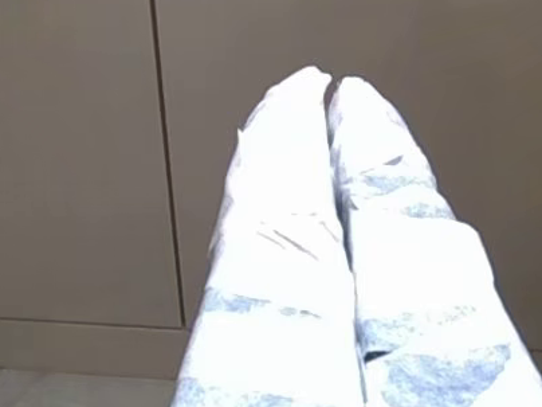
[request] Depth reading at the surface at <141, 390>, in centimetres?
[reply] 111.4 cm
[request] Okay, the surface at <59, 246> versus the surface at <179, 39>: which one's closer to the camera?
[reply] the surface at <179, 39>
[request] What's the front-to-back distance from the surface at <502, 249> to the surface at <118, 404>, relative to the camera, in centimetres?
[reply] 16.6 cm
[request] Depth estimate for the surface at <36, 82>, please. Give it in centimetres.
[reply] 81.3 cm
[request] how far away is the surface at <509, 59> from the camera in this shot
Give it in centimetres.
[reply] 77.4 cm
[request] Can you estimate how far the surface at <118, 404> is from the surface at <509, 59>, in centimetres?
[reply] 63.1 cm
